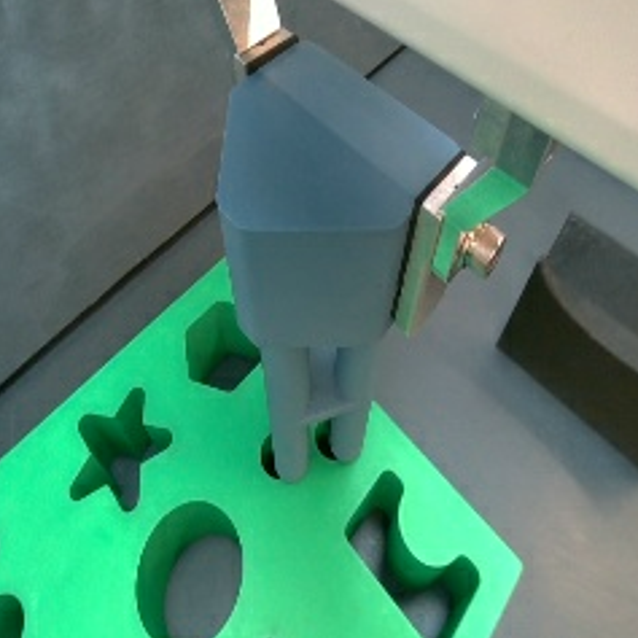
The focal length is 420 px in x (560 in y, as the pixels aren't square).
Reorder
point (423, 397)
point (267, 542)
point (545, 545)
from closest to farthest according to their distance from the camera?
1. point (267, 542)
2. point (545, 545)
3. point (423, 397)

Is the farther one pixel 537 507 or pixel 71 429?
pixel 537 507

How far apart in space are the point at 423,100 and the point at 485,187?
0.408 m

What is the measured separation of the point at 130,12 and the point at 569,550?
43.2 centimetres

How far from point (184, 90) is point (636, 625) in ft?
1.426

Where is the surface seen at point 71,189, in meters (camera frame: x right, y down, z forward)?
(-0.191, -0.075, 0.318)

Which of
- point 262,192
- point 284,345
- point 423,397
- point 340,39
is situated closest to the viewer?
point 262,192

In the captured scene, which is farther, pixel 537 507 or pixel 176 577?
pixel 537 507

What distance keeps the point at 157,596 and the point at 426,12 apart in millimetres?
249

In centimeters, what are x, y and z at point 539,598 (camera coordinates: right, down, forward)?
(13.1, 12.4, 25.1)

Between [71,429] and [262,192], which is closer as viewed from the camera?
[262,192]

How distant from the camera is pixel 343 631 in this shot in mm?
197

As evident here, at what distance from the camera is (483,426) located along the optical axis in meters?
0.299

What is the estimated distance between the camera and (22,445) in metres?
0.235

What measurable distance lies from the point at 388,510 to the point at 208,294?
15.6cm

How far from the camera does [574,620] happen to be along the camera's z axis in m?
0.246

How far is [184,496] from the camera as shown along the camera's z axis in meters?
0.224

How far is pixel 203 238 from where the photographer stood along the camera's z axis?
0.375 meters

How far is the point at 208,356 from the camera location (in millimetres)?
303

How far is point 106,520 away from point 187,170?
244 mm

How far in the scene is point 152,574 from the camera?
0.736 ft

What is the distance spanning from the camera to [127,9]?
1.090ft

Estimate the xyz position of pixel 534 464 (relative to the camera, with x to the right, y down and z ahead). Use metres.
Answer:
(0.146, 0.074, 0.288)
